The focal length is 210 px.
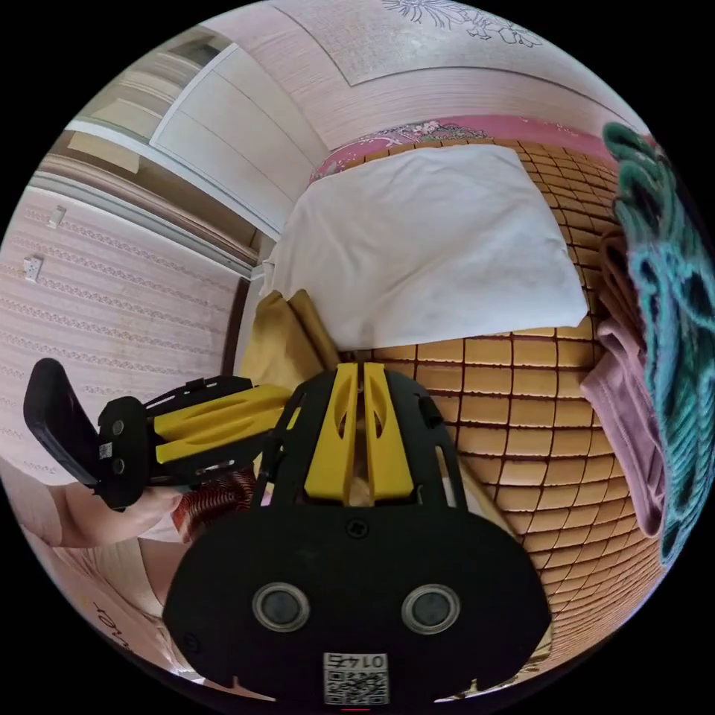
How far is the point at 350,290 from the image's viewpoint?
0.187m

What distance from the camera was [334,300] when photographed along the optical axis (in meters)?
0.194

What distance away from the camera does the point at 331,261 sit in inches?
7.79

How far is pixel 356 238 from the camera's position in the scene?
193 mm

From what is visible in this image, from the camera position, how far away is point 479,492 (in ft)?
0.392
